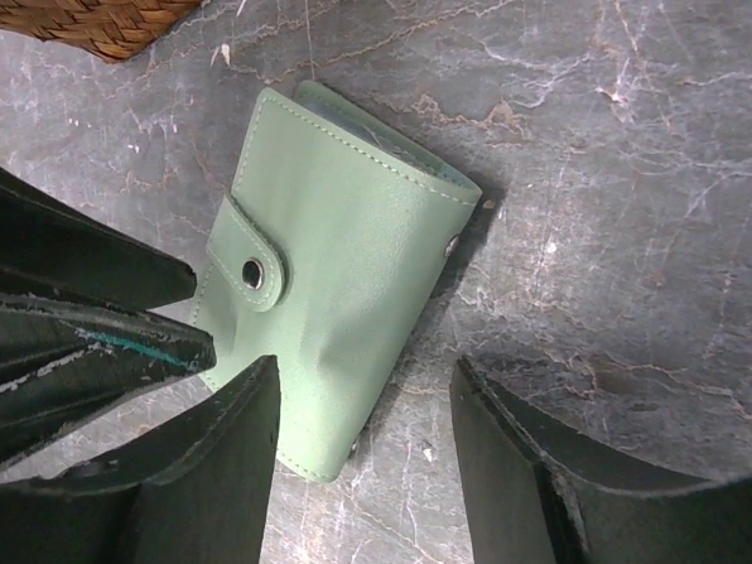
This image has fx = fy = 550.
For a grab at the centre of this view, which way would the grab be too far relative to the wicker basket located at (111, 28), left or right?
right
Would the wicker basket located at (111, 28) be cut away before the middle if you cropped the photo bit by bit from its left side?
yes
